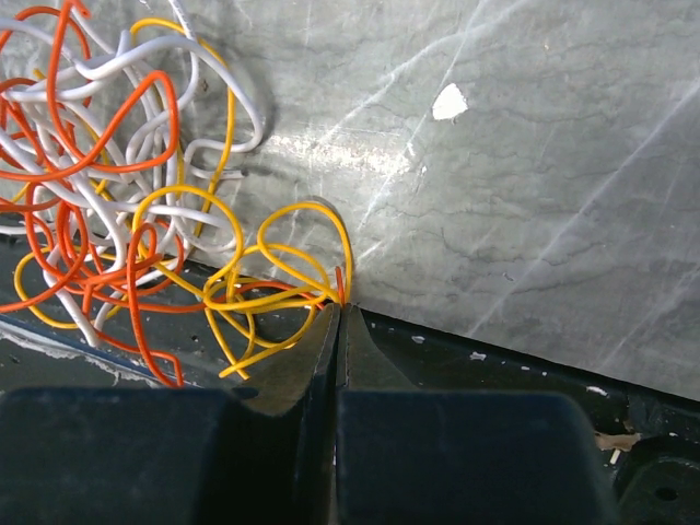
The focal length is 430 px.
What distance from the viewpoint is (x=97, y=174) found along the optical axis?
0.479ft

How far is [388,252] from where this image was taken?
0.142m

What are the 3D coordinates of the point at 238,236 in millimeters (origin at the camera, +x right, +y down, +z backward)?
(-41, -8, -148)

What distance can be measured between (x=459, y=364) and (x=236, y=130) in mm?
110

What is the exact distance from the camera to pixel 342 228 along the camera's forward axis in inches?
5.64

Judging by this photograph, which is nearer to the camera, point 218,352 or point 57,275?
point 57,275

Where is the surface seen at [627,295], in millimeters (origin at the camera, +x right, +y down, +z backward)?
(78, 10, -123)

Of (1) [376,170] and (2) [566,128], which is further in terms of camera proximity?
(1) [376,170]

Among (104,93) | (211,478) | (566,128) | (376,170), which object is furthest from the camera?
(104,93)

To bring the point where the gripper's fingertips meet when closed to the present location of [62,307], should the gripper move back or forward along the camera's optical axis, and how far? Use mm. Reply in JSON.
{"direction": "forward", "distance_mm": 59}

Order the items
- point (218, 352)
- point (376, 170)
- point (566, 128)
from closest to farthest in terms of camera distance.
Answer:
point (566, 128) < point (376, 170) < point (218, 352)

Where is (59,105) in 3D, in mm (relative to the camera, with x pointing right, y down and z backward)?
(-95, -49, -135)

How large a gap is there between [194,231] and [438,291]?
0.094 m

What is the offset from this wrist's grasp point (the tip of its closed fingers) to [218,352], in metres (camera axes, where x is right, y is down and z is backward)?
(-0.055, 0.021, -0.036)

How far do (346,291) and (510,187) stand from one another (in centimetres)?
6.4

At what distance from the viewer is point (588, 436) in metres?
0.032

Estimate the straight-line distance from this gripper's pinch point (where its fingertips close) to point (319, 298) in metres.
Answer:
0.011

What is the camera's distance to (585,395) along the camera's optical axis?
0.453ft

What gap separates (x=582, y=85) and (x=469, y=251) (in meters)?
0.053

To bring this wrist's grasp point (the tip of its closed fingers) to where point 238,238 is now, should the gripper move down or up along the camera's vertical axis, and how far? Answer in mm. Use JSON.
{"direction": "up", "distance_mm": 26}

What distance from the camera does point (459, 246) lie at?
134mm

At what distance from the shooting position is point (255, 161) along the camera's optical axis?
145mm

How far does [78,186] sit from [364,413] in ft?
0.464

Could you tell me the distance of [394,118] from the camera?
0.125 m

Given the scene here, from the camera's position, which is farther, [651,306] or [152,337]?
[152,337]

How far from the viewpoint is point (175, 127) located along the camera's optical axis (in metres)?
0.128
